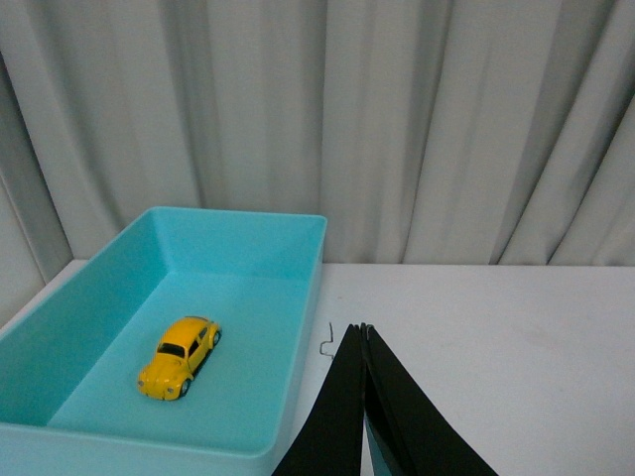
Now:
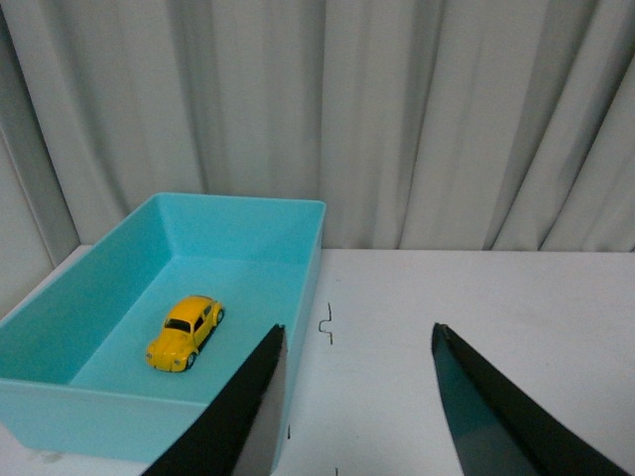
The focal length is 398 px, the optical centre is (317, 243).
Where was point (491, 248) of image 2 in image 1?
[498, 262]
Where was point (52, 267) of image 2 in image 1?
[42, 284]
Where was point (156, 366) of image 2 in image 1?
[148, 394]
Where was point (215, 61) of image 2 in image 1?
[211, 72]
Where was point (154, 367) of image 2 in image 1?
[146, 395]
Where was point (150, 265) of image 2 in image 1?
[144, 282]
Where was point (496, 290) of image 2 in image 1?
[505, 307]
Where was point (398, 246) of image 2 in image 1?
[402, 260]
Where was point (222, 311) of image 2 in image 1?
[219, 333]
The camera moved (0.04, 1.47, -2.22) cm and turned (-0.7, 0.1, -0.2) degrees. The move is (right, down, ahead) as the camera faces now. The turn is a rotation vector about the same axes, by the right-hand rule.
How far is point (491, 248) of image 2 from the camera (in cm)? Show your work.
In image 1: (498, 262)
Lens distortion: small
Without the rotation = (498, 262) rotated by (0.7, -0.1, 0.2) degrees = (497, 258)
Shift in y = 258 − 248 = 10 px
Pixels from centre = 258 − 243 = 15 px
Depth = (focal length × move down − pixels from centre × move ahead) ÷ shift = (398 × 1.47 − 15 × (-2.22)) ÷ 10 = (585.06 − (-33.3)) ÷ 10 = 618.36 ÷ 10 = 61.8 cm
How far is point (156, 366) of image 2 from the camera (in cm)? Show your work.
In image 1: (148, 394)
Lens distortion: small
Without the rotation = (148, 394) rotated by (0.7, -0.1, 0.2) degrees = (147, 388)
Shift in y = 388 − 366 = 22 px
Pixels from centre = 388 − 243 = 145 px
Depth = (focal length × move down − pixels from centre × move ahead) ÷ shift = (398 × 1.47 − 145 × (-2.22)) ÷ 22 = (585.06 − (-321.9)) ÷ 22 = 906.96 ÷ 22 = 41.2 cm
